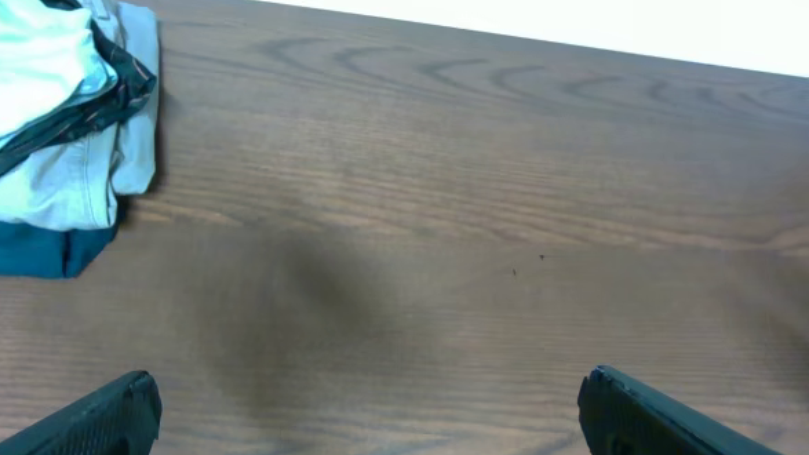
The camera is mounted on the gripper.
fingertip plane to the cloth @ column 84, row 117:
275mm
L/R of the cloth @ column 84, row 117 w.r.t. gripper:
left
